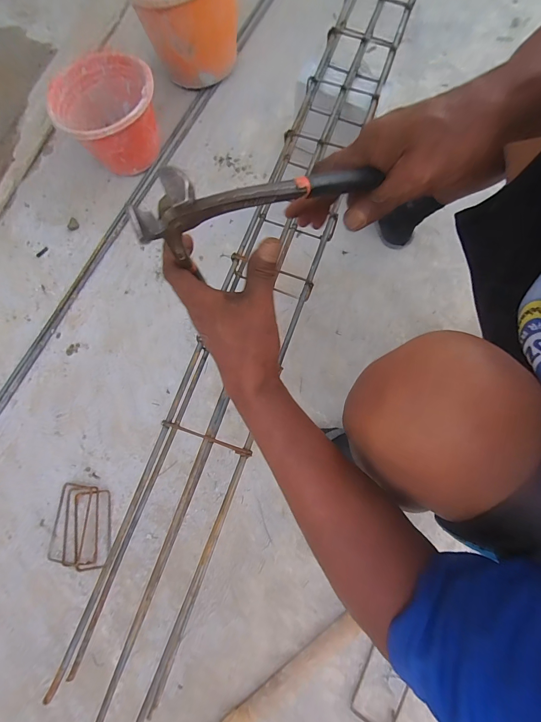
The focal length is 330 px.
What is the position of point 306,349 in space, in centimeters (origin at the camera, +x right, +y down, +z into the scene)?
(8.9, -2.9, 81.0)

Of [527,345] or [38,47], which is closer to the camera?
[527,345]

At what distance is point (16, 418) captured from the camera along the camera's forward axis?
29.46 inches

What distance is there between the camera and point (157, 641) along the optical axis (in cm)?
65.3

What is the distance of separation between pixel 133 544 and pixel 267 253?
70.7 cm

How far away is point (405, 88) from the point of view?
986 mm

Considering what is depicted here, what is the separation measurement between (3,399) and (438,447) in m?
0.91

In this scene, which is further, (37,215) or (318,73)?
(37,215)

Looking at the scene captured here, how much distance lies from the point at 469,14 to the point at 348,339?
116.4 centimetres

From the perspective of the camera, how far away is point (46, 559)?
68.0 centimetres

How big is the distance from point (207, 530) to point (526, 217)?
30.08 inches

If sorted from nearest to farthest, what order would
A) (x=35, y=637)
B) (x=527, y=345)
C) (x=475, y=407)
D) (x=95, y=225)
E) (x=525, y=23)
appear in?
(x=475, y=407) < (x=527, y=345) < (x=35, y=637) < (x=95, y=225) < (x=525, y=23)

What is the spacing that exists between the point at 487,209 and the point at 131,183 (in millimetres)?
863

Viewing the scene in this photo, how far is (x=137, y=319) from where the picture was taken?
0.80m

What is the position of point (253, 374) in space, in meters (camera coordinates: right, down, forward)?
(-0.013, 0.011, 0.257)

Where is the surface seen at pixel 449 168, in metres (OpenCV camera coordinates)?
(0.122, -0.130, 0.221)

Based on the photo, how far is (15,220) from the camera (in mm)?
873

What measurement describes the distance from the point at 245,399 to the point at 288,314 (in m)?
0.57

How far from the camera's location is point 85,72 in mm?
825

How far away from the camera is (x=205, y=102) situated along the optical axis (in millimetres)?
965

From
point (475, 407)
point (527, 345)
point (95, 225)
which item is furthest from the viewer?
point (95, 225)

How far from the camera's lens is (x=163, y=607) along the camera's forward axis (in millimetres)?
668

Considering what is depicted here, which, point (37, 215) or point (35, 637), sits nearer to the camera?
point (35, 637)
